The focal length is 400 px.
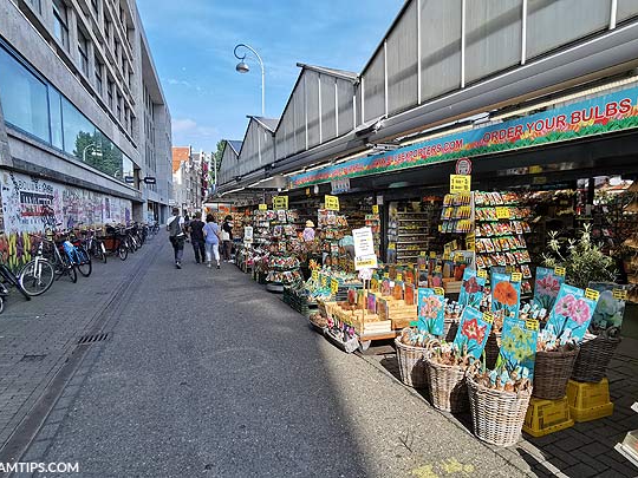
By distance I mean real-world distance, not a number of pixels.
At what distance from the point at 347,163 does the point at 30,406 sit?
8.10 meters

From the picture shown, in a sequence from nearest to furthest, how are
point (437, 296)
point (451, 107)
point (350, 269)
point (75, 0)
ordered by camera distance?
1. point (437, 296)
2. point (451, 107)
3. point (350, 269)
4. point (75, 0)

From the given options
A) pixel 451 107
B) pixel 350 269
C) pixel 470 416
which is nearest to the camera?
pixel 470 416

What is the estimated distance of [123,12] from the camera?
32354 millimetres

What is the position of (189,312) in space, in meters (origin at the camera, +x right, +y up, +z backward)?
(-2.31, -1.32, -7.40)

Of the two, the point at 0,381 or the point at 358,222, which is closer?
the point at 0,381

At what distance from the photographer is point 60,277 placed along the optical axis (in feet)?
37.2

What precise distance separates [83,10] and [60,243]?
514 inches

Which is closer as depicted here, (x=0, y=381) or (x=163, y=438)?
(x=163, y=438)

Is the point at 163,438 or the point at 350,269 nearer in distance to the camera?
the point at 163,438

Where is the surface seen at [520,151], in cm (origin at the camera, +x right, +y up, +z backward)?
(280, 121, -542)

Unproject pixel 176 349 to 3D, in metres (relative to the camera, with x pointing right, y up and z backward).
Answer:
(-1.84, -1.45, -5.36)

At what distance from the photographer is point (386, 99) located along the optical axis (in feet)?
30.2

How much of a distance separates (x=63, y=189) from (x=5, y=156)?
17.2 feet

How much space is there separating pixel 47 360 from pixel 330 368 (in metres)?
3.47

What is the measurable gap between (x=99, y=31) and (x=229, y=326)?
22.1 m

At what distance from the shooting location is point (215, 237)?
43.8 ft

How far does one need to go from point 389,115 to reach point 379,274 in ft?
13.6

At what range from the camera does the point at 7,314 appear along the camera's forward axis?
7.35m

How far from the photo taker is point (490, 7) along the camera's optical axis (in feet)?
19.9

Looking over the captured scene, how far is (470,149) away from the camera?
6.26 meters

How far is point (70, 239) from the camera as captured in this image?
12.6 m

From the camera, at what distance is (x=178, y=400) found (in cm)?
390
